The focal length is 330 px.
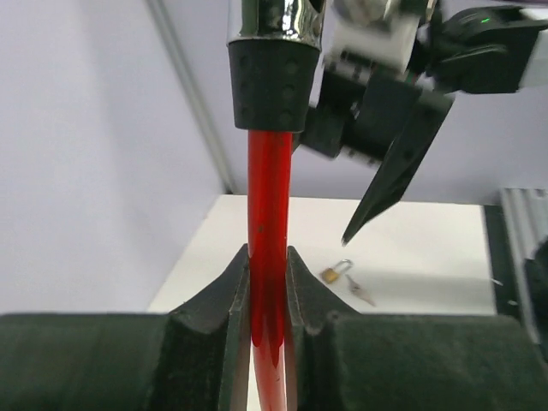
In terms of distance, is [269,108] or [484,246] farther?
[484,246]

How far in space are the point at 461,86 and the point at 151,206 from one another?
2.140 ft

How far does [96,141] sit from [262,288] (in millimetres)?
626

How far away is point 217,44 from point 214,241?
478mm

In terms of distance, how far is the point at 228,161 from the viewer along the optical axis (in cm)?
100.0

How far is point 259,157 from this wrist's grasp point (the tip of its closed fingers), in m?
0.068

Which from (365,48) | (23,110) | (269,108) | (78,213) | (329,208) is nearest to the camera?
(269,108)

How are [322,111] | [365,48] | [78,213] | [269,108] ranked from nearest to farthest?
[269,108]
[365,48]
[322,111]
[78,213]

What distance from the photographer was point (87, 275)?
614 mm

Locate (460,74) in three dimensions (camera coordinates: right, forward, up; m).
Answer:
(0.159, 0.285, 0.117)

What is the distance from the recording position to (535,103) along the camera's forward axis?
64.0 cm

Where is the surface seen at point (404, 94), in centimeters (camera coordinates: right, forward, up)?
(9.3, 24.1, 8.4)

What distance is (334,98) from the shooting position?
289 millimetres

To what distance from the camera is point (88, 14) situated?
587mm

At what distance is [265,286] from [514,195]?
0.862 metres

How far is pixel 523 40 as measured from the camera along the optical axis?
0.266 metres

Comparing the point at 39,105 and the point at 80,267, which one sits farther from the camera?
the point at 80,267

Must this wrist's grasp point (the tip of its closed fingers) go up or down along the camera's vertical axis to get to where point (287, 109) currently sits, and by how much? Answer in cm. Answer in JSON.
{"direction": "up", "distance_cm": 4.4}

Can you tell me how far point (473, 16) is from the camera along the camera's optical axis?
29.2 cm

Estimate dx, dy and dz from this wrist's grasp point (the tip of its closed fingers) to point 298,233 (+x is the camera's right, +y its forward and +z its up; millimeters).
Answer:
(59, 682, -38)

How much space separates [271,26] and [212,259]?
78.9 centimetres

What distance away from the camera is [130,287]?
0.711 m

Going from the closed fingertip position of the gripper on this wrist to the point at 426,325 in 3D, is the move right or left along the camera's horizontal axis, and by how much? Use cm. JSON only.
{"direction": "right", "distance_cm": 1.9}

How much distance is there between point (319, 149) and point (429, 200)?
0.658 meters

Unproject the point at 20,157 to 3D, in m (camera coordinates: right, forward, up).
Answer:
(-0.387, 0.497, 0.081)

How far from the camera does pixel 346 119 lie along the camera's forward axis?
0.291m

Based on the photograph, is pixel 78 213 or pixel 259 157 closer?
pixel 259 157
